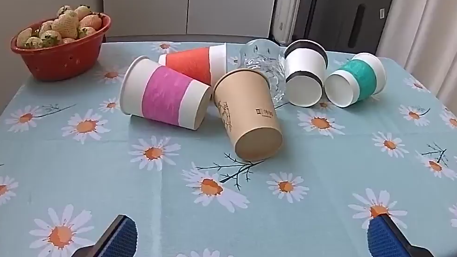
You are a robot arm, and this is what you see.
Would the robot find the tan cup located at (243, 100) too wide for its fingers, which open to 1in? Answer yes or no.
Yes
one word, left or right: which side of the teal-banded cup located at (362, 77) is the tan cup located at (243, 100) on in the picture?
Left
